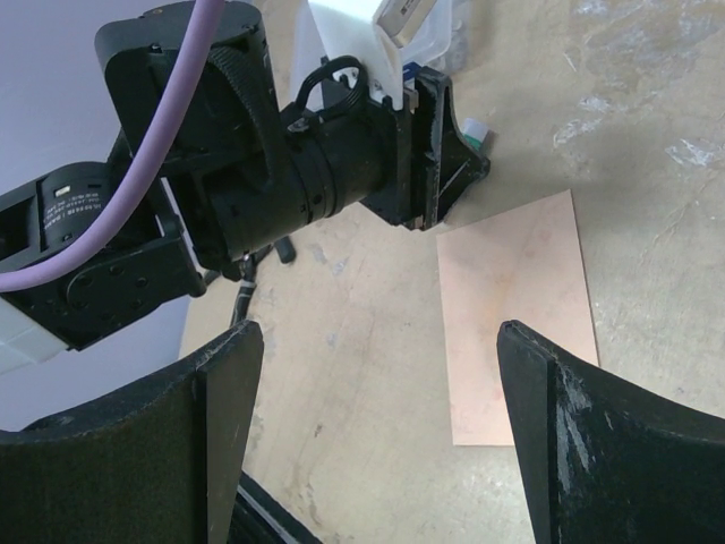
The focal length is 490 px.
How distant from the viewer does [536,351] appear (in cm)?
11.3

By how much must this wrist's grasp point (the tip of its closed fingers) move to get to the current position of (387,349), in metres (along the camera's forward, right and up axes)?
(0.273, 0.017, -0.038)

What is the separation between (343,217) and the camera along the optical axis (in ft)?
1.613

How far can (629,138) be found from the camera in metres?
0.294

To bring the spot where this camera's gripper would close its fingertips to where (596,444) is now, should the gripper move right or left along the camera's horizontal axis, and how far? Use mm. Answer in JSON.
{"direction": "right", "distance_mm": 34}

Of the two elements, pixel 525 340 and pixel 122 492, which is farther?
pixel 525 340

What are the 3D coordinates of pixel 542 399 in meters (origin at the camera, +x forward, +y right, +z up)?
(0.108, 0.040, -0.029)

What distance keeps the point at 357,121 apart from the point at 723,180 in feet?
0.661

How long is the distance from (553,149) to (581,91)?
0.135 feet

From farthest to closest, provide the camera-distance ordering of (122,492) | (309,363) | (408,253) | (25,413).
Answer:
1. (25,413)
2. (309,363)
3. (408,253)
4. (122,492)

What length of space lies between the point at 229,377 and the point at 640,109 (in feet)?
0.967

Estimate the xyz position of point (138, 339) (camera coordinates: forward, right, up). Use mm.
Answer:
(737, -329, -100)

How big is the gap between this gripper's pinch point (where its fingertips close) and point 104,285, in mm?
144

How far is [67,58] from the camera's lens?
628mm

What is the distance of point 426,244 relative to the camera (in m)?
0.405

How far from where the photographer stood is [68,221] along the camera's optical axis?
219 millimetres

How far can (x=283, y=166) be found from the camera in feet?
0.803

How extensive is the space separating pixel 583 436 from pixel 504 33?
370 millimetres

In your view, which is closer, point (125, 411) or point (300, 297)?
point (125, 411)

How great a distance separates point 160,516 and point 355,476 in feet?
1.224

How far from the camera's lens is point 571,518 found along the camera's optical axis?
91 mm

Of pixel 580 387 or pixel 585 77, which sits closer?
pixel 580 387

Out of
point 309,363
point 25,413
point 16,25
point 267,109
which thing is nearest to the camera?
point 267,109

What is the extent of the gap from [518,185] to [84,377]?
647 millimetres

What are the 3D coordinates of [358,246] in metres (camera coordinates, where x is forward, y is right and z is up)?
(0.469, -0.003, 0.024)

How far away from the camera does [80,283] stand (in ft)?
0.717

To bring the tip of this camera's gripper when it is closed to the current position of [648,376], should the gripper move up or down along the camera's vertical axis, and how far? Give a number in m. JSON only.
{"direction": "down", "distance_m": 0.031}
